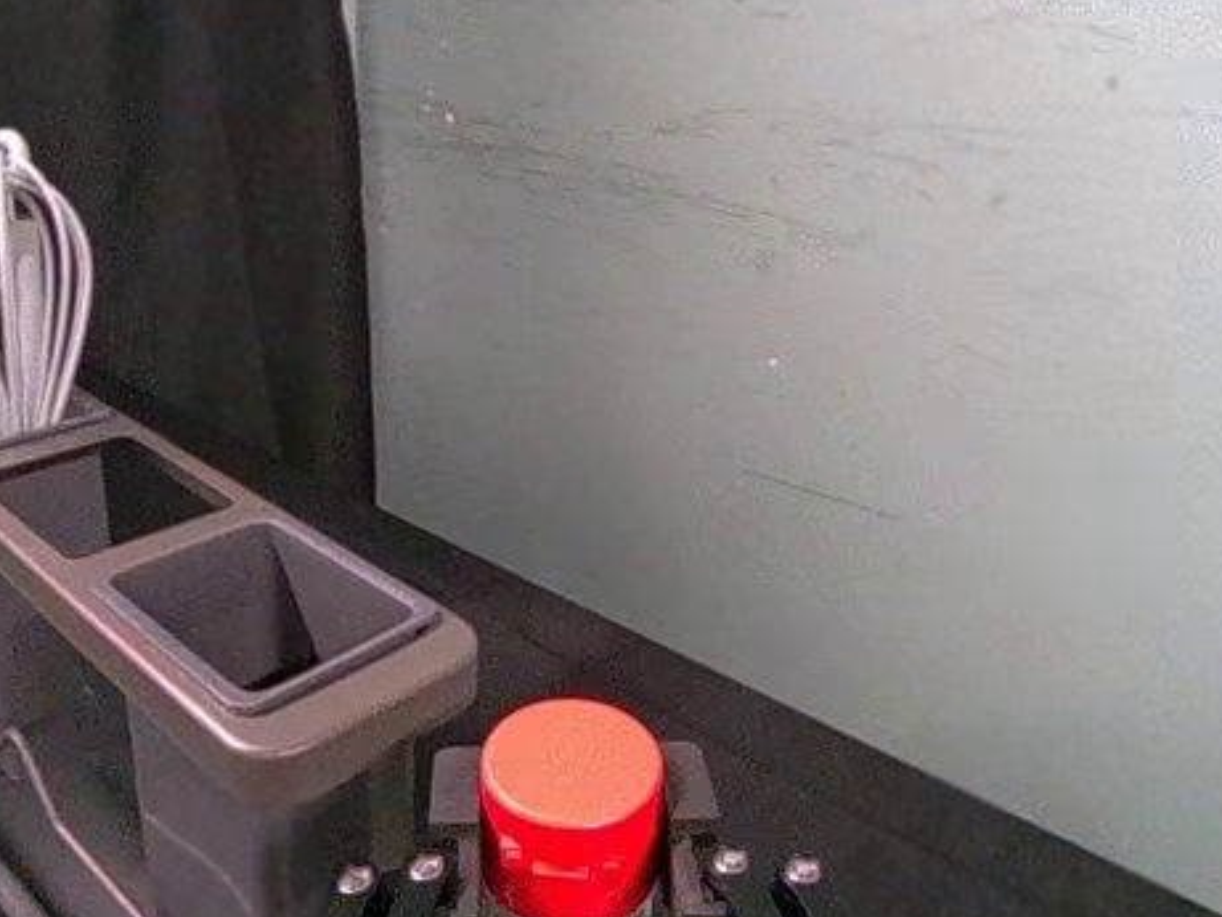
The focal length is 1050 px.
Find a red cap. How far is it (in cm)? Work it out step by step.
Pixel: (573, 807)
Edge pixels: (481, 816), (666, 816)
Size in pixels = 666 - 481 = 185 px
Real size ~ 2.5 cm
Depth = focal length * real size / size in pixels = 1050 * 2.5 / 185 = 14.2 cm
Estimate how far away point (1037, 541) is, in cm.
66.2
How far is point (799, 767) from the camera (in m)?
0.419
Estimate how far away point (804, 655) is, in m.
0.805
